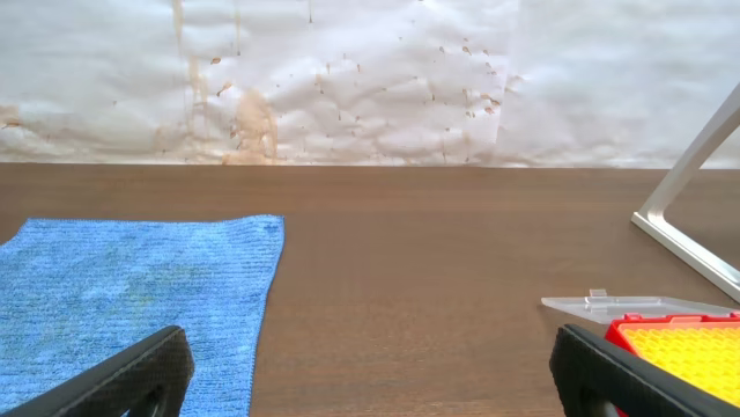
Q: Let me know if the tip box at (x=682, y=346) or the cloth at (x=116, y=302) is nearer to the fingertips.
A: The tip box
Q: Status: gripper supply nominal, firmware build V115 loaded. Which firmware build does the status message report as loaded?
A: The status message reports that firmware build V115 is loaded.
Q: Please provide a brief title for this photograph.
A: Robot Gripper Above a Wooden Tabletop
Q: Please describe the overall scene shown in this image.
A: The view shows a brown wood-toned surface with a blue cloth on the left and a red and yellow box with a clear lid on the right. A pale metallic frame stands at the right edge, and a stained white sheet covers the background. Two dark gripper fingers extend into the lower part of the view.
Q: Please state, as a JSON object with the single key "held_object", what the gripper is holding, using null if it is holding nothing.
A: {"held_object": null}
